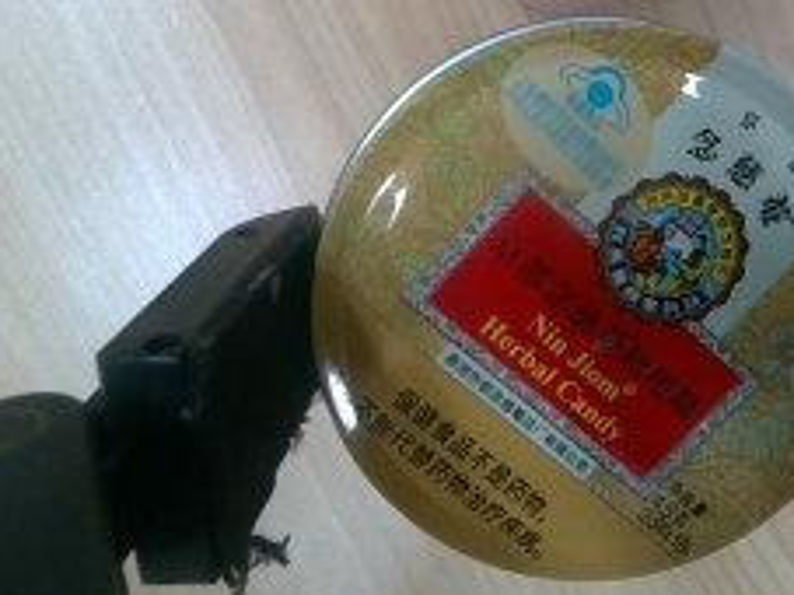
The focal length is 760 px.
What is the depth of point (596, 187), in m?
0.083
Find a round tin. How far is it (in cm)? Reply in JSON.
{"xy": [599, 299], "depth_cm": 8.4}
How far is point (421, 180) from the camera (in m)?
0.083
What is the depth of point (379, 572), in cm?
25.3
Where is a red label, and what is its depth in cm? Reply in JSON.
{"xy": [624, 372], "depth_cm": 8.6}
